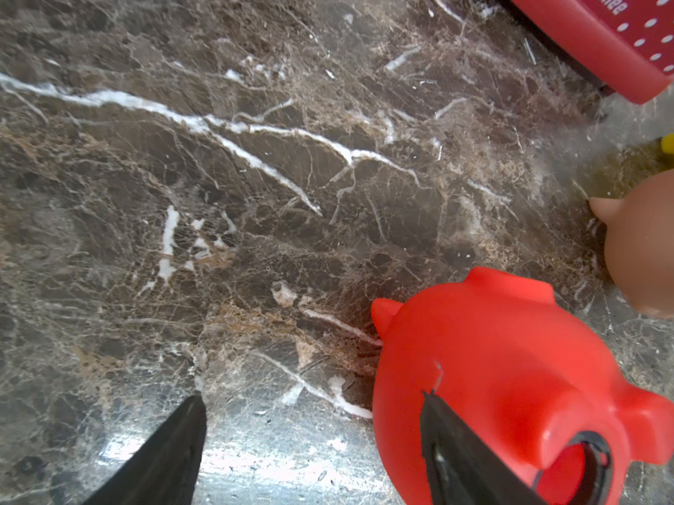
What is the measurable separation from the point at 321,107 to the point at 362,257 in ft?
0.337

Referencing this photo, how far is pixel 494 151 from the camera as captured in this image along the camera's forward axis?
26.2 cm

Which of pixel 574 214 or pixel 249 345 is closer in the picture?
pixel 249 345

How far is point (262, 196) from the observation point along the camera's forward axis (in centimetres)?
17.5

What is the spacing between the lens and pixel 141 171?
149mm

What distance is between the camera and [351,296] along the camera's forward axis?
0.191 metres

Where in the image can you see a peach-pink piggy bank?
[662,245]

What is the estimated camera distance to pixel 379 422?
134mm

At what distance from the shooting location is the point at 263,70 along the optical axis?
7.30 inches

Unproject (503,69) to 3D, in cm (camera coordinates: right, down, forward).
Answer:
(15.3, -16.0, 28.0)

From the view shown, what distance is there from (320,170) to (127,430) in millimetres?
176

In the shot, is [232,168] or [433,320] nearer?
[433,320]

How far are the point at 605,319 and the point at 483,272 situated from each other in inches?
9.52

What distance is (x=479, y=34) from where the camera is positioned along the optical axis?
27.3 cm

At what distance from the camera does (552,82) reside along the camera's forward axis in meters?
0.305

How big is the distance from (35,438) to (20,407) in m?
0.015

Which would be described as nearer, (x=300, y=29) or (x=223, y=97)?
(x=223, y=97)

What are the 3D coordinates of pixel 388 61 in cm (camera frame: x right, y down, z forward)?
(3.9, -14.1, 22.8)
